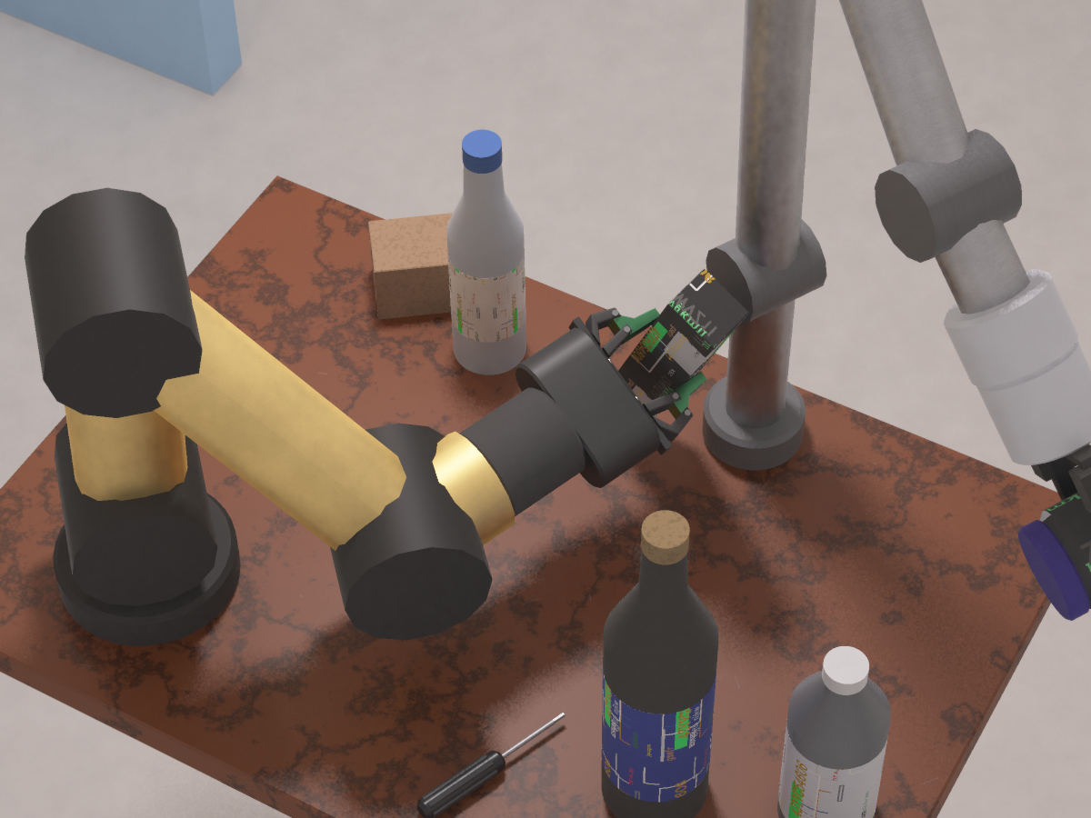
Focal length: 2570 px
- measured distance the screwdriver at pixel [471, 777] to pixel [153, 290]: 0.4 m.
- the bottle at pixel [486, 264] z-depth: 2.0 m.
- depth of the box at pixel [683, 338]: 1.8 m.
